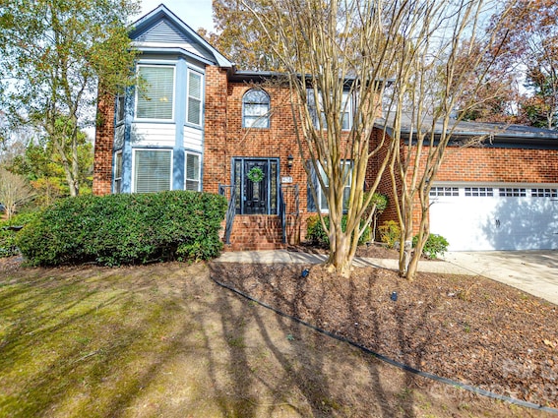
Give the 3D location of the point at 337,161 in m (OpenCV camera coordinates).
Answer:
(0.98, -0.79, 4.65)

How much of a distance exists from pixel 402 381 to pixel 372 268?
9.43 feet

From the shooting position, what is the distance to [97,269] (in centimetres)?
562

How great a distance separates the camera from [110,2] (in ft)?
24.7

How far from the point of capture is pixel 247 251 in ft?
25.2

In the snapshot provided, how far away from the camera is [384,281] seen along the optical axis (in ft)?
14.9

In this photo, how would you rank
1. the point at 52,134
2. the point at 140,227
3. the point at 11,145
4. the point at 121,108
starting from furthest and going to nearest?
the point at 11,145
the point at 121,108
the point at 52,134
the point at 140,227

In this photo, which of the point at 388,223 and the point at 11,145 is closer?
the point at 388,223

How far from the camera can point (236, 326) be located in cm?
333

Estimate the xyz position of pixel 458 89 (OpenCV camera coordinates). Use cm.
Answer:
(273, -181, 416)

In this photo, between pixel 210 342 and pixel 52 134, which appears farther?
pixel 52 134

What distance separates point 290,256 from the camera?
22.7 ft

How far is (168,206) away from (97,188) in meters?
5.02

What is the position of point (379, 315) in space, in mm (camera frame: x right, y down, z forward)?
(1307, 1377, 3583)

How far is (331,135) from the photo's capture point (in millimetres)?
4676

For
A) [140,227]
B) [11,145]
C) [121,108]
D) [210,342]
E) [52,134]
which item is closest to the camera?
[210,342]

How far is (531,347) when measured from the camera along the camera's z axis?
112 inches

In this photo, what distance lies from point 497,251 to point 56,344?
10599 millimetres

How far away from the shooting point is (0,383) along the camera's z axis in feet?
7.48

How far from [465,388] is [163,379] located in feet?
8.12

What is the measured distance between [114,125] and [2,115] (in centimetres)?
260

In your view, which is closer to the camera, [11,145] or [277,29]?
[277,29]

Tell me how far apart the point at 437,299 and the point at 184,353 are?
350 cm
